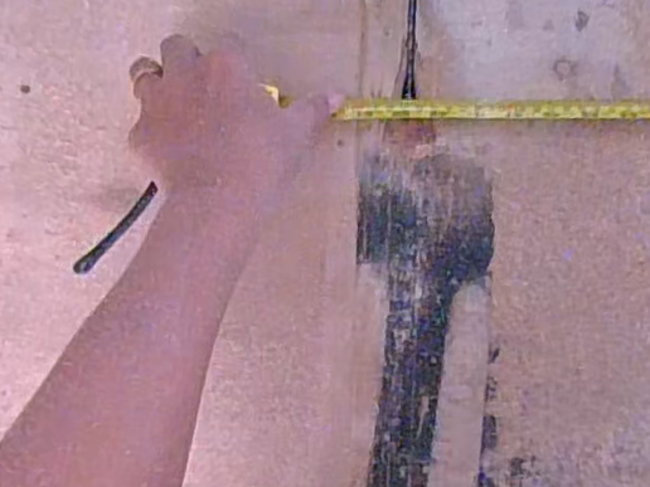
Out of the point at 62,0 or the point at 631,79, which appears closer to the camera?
the point at 631,79

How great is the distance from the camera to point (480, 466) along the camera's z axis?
49.6 cm

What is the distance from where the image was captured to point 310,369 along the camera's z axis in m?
0.52

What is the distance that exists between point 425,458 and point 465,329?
9.1 centimetres

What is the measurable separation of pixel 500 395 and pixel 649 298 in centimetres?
11.8

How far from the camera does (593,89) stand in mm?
509

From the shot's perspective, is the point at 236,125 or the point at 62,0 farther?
the point at 62,0

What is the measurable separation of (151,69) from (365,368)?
237mm

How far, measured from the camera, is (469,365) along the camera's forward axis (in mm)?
503

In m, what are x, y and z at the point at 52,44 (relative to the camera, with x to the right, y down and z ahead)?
(-0.192, -0.141, 0.558)

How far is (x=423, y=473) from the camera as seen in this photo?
1.641 ft

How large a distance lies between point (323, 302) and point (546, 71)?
22.0 cm

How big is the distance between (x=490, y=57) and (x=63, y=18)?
30.3cm

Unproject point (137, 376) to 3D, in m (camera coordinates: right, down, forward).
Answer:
(-0.081, 0.058, 0.334)

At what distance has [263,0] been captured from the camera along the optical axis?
532mm

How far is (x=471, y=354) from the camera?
0.50 metres

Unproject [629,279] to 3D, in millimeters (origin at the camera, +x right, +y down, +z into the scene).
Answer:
(203, 24, 493)

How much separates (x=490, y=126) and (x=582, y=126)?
2.43 inches

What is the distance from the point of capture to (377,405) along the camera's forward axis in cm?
50.9

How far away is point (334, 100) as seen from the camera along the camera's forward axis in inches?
20.56
